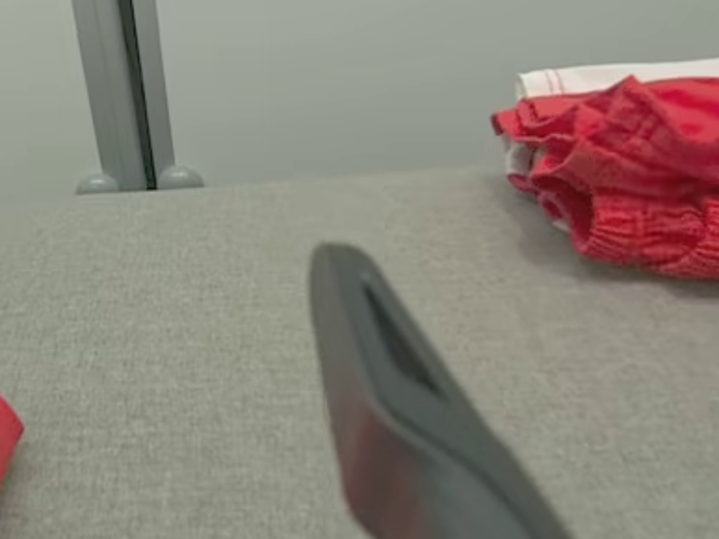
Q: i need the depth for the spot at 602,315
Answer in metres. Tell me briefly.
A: Around 0.352m.
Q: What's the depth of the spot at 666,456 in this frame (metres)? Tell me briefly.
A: About 0.290m from the camera.
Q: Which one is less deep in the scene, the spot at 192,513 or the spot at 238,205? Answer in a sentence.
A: The nearer one is the spot at 192,513.
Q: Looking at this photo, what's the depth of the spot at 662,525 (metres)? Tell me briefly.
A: 0.269m or so.
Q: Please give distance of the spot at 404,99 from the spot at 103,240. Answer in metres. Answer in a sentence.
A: They're about 0.394m apart.
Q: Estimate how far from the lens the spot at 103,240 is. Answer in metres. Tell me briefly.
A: 0.407m from the camera.
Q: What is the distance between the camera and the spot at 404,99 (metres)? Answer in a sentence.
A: It's about 0.750m away.
